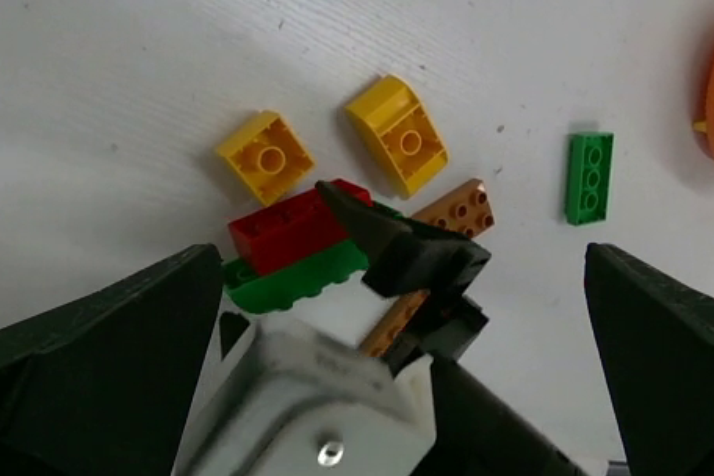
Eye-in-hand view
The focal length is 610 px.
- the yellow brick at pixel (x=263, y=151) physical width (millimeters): 36
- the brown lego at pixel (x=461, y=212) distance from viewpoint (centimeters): 36.9
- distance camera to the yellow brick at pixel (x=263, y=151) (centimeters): 27.9
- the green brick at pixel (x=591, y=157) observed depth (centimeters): 43.0
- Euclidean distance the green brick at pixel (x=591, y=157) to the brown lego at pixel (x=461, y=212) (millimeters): 119
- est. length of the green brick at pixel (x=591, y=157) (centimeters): 6.3
